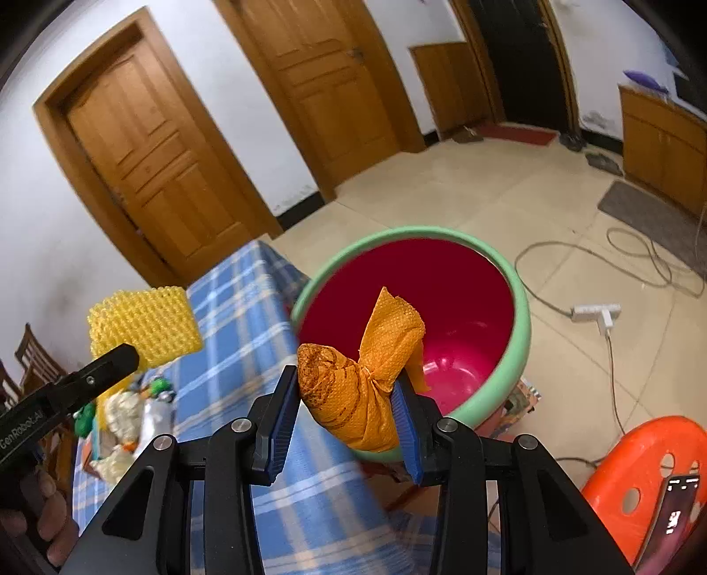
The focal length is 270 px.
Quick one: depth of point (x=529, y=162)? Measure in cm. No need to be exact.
Depth: 127 cm.
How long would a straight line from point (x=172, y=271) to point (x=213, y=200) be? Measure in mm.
That's roughly 636 mm.
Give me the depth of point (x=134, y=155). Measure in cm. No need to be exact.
It's about 122 cm away.
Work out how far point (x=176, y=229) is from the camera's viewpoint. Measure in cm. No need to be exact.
Estimated at 165 cm.
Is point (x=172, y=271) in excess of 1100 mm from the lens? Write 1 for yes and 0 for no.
1
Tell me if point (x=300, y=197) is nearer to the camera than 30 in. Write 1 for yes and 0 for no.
0
